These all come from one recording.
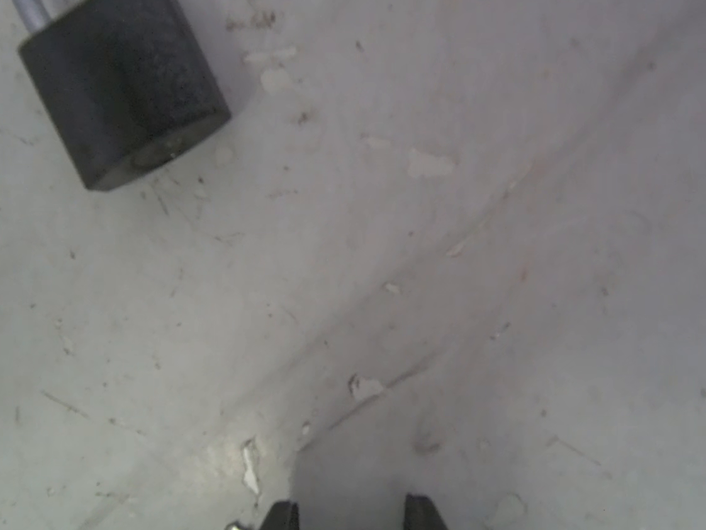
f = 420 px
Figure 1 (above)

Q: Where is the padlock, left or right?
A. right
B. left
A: B
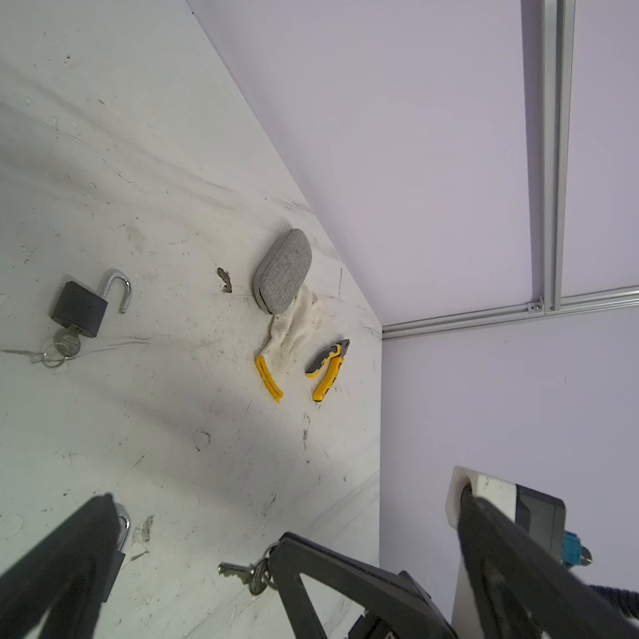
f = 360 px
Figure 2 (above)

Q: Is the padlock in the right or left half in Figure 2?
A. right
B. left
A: B
